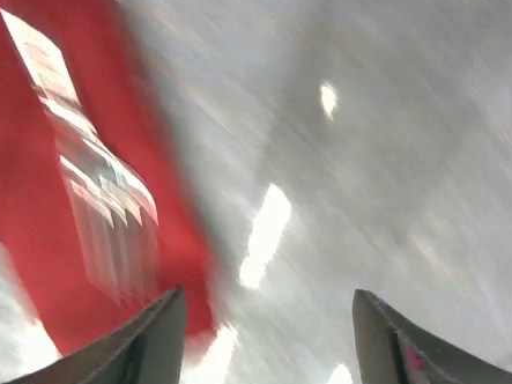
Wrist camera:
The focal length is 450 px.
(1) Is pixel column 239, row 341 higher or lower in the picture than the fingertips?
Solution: lower
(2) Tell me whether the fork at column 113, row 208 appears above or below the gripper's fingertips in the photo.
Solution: above
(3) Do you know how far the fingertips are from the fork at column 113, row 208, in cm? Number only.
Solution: 10.6
